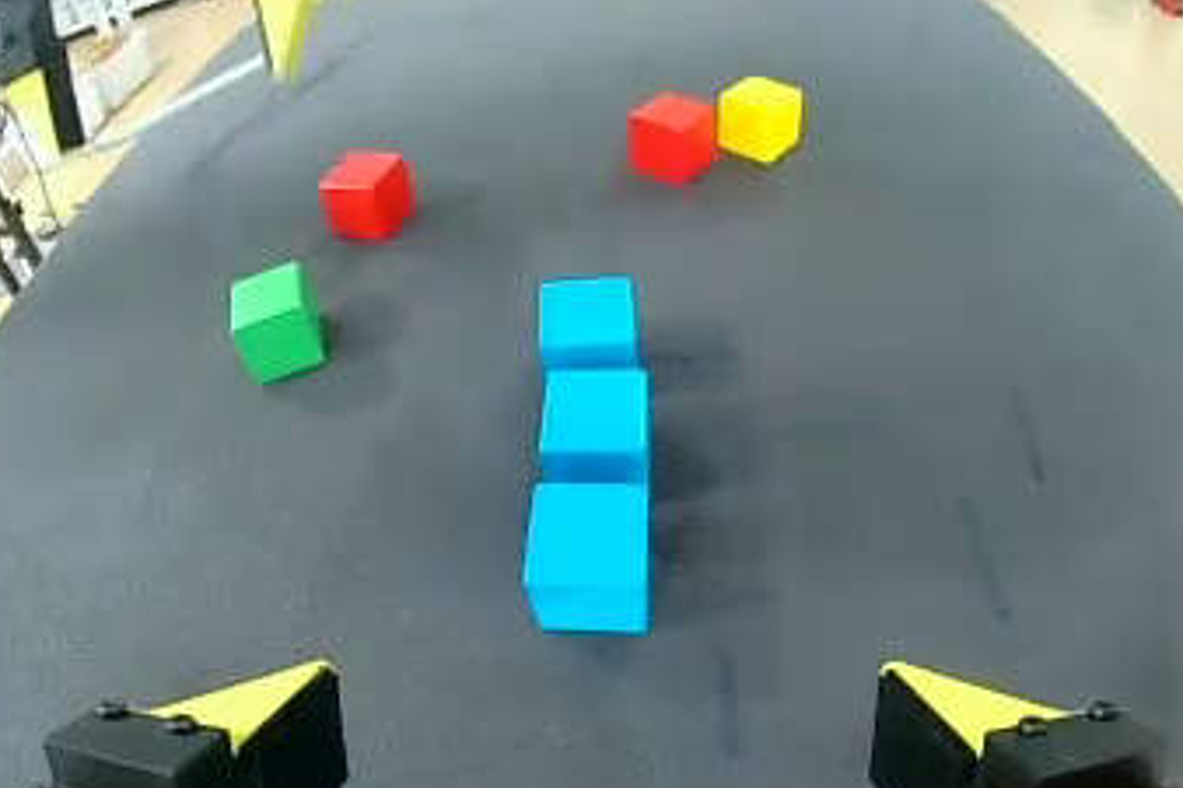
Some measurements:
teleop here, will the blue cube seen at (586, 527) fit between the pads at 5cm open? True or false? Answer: true
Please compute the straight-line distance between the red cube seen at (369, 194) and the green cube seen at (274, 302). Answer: 7.5cm
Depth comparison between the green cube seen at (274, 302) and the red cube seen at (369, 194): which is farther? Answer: the red cube
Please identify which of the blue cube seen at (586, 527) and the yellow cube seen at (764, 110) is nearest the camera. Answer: the blue cube
